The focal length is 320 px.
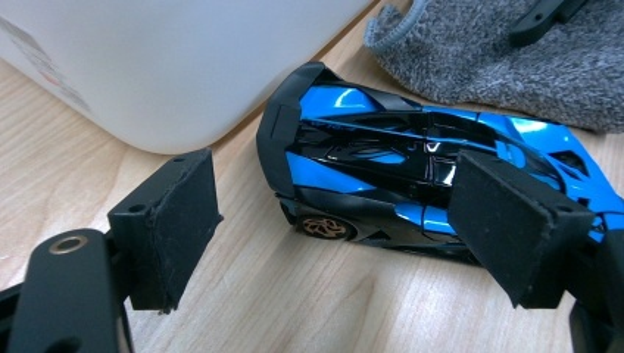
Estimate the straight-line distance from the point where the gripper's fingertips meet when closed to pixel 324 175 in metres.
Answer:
0.016

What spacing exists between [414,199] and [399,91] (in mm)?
89

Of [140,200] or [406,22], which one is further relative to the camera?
[406,22]

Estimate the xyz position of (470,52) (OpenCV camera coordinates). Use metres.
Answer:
(0.088, -0.069, 0.177)

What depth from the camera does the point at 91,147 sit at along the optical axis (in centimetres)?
15.0

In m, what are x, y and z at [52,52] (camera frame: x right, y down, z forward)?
(-0.080, -0.038, 0.097)

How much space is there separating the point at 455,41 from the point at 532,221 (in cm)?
13.8

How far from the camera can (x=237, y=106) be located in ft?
0.475

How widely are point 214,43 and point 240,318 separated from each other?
101 mm

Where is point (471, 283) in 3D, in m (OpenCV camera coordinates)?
(0.065, 0.043, 0.129)

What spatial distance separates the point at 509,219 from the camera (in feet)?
0.247

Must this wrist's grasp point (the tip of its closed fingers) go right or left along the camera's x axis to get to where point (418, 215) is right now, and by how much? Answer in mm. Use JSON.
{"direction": "right", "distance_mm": 33}

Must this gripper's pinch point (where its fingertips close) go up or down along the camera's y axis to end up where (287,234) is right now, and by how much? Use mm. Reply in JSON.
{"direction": "down", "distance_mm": 29}

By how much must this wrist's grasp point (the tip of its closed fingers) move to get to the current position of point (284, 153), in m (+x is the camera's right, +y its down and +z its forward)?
(-0.015, -0.004, 0.018)

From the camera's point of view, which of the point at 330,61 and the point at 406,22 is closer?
the point at 406,22

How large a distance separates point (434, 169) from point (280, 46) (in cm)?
9.0

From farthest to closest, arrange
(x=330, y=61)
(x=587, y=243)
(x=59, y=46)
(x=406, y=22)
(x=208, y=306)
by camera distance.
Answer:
1. (x=330, y=61)
2. (x=406, y=22)
3. (x=208, y=306)
4. (x=59, y=46)
5. (x=587, y=243)

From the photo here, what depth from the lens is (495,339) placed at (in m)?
0.118

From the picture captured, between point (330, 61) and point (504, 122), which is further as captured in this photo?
point (330, 61)

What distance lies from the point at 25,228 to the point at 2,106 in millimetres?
75

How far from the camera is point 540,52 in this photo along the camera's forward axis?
175 millimetres

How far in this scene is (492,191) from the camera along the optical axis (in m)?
0.081

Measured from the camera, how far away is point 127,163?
0.482 feet

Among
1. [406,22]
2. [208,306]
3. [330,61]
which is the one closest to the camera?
[208,306]

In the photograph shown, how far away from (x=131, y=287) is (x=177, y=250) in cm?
1.2

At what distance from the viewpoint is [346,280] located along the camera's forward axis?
126mm

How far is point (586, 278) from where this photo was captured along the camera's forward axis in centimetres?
6.4
